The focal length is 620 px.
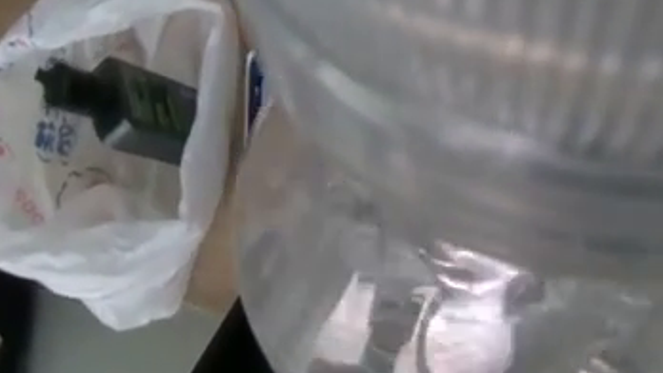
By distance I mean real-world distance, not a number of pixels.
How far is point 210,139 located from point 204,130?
14mm

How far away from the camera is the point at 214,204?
1.635ft

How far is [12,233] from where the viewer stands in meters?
0.582

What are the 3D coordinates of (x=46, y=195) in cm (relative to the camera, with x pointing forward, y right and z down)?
(64.4, -26.6, 1.0)

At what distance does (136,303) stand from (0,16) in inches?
18.65

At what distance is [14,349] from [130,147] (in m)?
1.703

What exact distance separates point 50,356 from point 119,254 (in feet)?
5.223

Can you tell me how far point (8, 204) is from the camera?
0.590 m

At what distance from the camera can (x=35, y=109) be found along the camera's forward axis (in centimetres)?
64.5

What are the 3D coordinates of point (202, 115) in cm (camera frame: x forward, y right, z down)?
(46.4, -8.8, -4.9)

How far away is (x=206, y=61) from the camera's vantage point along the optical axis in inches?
18.23

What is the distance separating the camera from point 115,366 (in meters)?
1.724

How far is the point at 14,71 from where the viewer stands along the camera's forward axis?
634mm

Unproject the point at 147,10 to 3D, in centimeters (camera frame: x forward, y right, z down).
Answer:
(50.2, -13.3, -13.0)

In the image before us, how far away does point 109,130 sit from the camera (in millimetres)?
466

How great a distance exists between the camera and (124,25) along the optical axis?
526 mm
